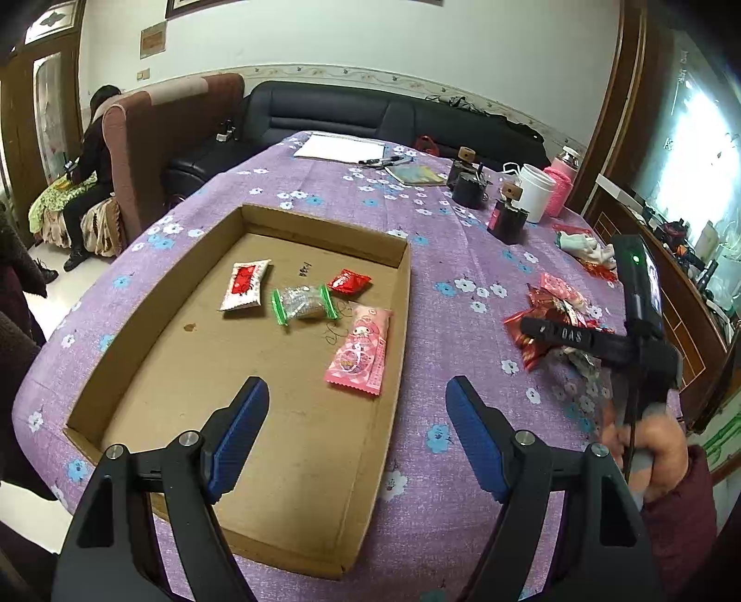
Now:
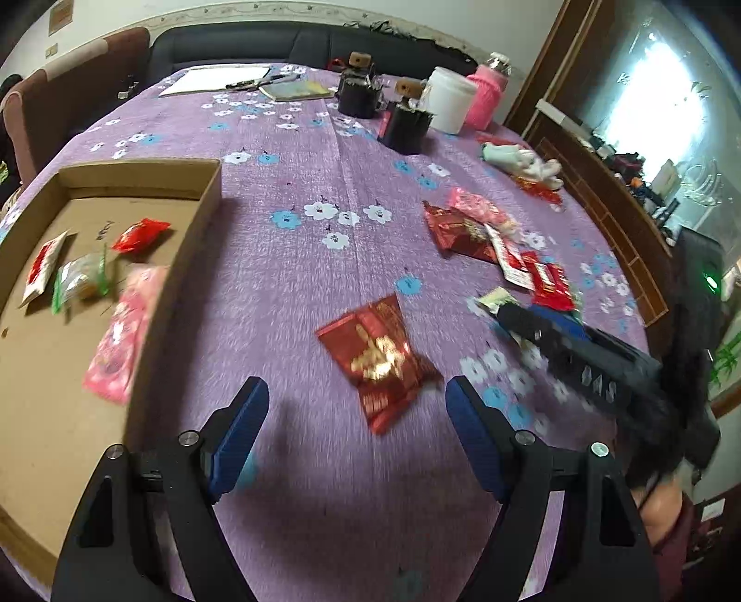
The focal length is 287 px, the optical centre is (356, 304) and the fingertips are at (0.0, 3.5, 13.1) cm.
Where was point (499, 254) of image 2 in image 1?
[573, 321]
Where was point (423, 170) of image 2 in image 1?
[521, 258]
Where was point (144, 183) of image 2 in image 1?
[337, 241]
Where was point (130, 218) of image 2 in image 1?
[329, 266]
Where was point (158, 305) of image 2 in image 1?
[394, 334]
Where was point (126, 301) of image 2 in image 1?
[364, 326]
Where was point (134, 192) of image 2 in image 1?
[322, 244]
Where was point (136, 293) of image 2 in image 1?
[371, 322]
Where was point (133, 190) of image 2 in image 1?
[322, 243]
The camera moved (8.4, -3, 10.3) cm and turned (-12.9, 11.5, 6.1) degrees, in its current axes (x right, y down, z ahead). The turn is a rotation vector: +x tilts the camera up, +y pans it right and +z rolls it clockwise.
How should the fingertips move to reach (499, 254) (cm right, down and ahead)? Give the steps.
In image 1: (573, 321)
Lens distortion: too large to triangulate
Depth ≈ 22.8 cm
Right of the camera ≈ 12.7 cm
Down from the camera ≈ -4.4 cm
From the fingertips = (right, down, depth) - fingertips = (12.7, -4.4, 22.8) - (0.0, 3.5, 13.1) = (12.7, -7.9, 9.7) cm
Between the fingers? no
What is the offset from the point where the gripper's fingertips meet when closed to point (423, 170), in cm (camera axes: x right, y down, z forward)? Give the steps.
In image 1: (521, 258)
Lens distortion: too large to triangulate
Depth ≈ 29.6 cm
Right of the camera ≈ 7.7 cm
Down from the camera ≈ -15.3 cm
From the fingertips = (right, down, depth) - fingertips = (7.7, -15.3, 29.6) - (0.0, 3.5, 13.1) = (7.7, -18.8, 16.5) cm
Between the fingers? no
